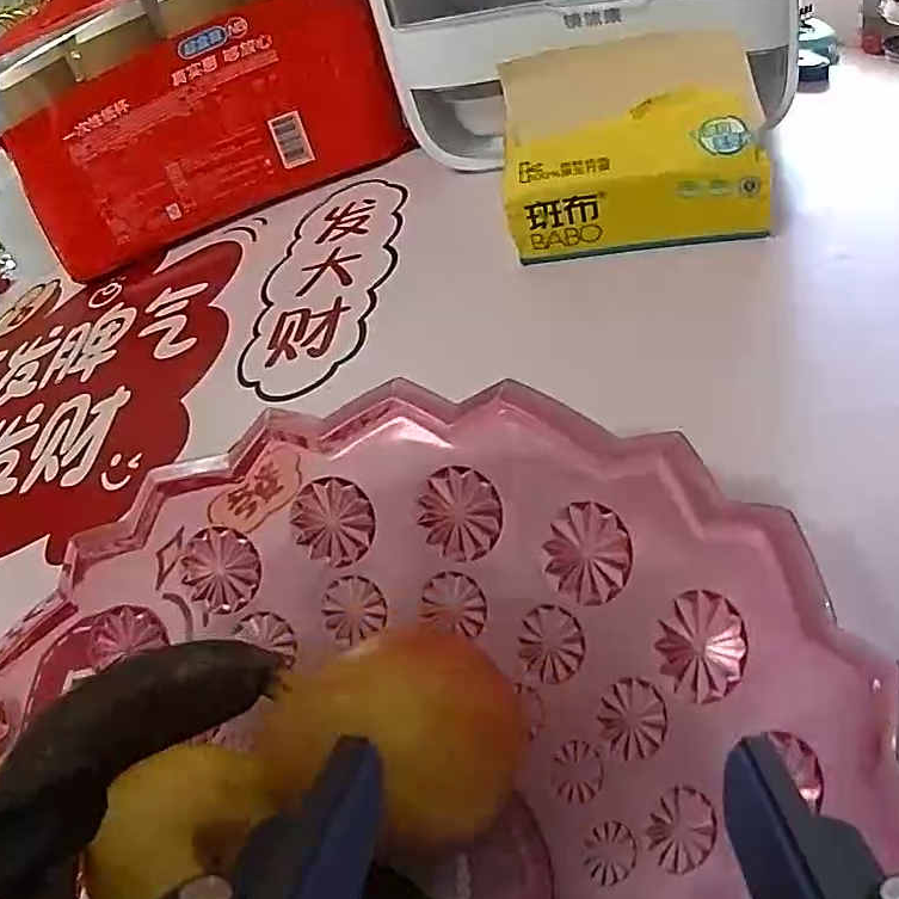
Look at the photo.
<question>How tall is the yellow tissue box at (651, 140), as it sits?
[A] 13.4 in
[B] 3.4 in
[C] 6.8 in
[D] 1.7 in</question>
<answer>[B] 3.4 in</answer>
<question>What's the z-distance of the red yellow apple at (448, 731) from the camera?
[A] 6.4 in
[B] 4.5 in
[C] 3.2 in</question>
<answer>[A] 6.4 in</answer>
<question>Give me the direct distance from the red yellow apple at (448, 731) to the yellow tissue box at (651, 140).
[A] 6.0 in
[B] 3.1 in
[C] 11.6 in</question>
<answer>[C] 11.6 in</answer>
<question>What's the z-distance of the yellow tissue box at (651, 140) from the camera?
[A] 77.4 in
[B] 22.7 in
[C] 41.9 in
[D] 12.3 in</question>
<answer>[D] 12.3 in</answer>
